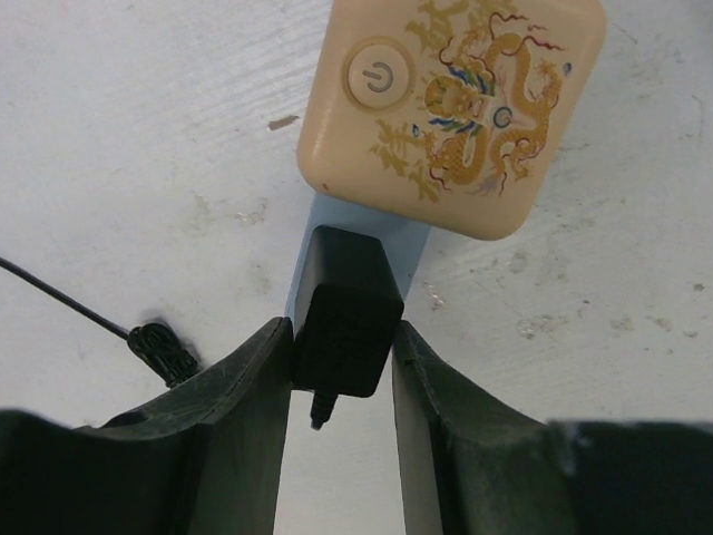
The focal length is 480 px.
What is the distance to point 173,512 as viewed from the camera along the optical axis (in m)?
0.059

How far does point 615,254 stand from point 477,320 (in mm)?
63

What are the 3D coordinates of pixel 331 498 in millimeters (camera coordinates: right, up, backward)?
(-14, -127, -262)

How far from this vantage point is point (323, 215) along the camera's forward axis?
0.571 feet

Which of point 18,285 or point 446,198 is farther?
point 18,285

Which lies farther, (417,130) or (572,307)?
(572,307)

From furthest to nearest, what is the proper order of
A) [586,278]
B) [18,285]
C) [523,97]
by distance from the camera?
[18,285], [586,278], [523,97]

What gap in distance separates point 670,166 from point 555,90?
113 mm

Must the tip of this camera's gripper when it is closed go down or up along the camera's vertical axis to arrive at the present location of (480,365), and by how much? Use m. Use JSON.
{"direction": "down", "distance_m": 0.027}

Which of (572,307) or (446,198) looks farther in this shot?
(572,307)

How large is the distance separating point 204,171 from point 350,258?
0.091 m

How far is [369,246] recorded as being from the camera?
0.162 meters

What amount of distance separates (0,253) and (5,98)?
0.238 feet

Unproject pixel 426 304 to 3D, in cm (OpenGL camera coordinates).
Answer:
(3.1, -1.7, -21.5)

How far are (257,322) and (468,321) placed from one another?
9.7cm

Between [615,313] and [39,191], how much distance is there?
10.21 inches

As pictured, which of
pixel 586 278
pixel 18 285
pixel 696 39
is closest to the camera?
pixel 696 39

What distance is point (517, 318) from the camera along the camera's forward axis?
21.3cm

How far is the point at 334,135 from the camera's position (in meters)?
0.105

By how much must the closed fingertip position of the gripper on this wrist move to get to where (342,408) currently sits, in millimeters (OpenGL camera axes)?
(-3, -52, -91)

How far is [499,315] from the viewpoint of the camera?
0.700ft

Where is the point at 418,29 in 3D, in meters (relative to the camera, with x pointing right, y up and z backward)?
(0.013, 0.048, -0.098)

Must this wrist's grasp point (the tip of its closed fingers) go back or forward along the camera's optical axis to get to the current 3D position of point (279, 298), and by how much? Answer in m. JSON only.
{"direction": "forward", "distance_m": 0.072}

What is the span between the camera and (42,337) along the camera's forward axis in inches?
9.53

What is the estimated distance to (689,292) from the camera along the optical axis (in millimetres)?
201

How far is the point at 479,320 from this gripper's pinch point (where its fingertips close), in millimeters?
89

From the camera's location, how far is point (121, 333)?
0.236 m
